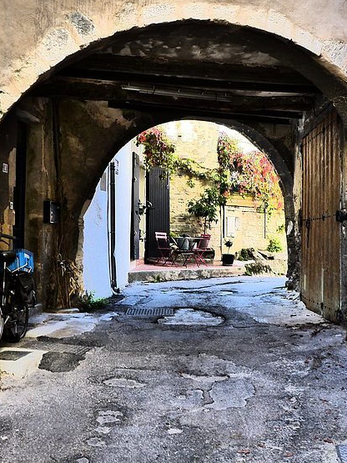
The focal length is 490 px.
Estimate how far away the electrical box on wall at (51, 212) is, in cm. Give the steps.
Opposite edges: (51, 201), (51, 224)
Real size ≈ 30.5 cm
Apparent size = 224 - 201 = 23 px
Depth = focal length * real size / apparent size = 490 * 30.5 / 23 = 649.8 cm
